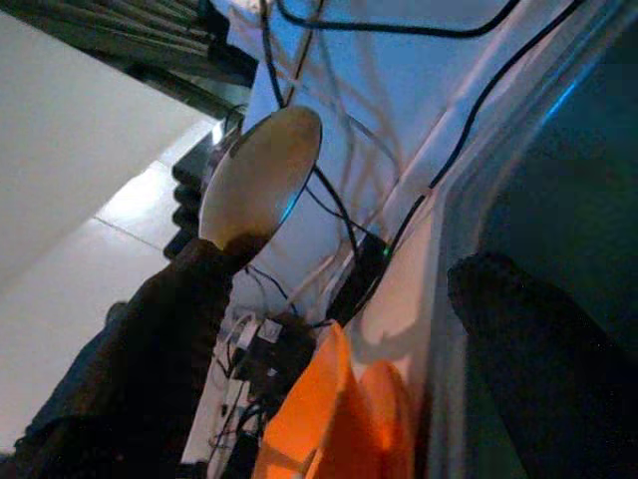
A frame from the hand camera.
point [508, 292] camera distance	3.3 inches
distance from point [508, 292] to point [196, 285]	2.6 inches
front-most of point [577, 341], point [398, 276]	point [577, 341]
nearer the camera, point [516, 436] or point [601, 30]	point [516, 436]
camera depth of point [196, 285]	3.2 inches
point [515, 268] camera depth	3.5 inches
